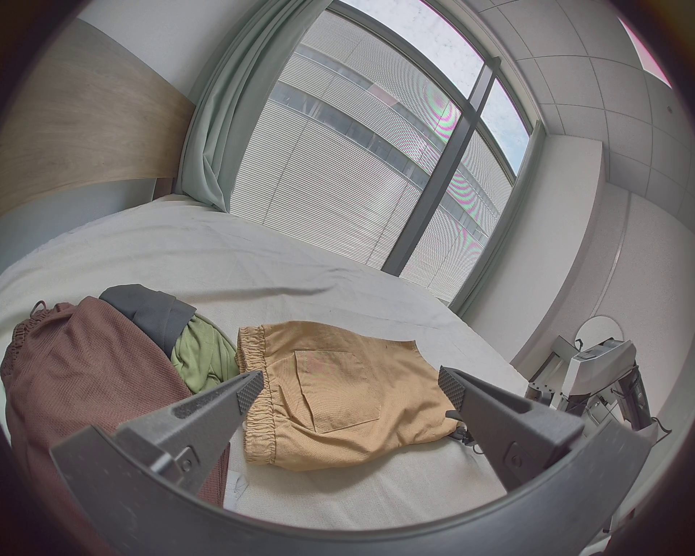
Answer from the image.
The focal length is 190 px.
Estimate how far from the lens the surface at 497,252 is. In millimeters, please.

1635 mm

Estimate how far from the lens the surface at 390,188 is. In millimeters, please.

1260 mm

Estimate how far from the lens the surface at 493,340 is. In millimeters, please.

1561 mm

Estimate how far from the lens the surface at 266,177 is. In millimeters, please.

931 mm

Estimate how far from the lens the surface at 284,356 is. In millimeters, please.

244 mm

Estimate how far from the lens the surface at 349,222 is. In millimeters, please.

1259 mm

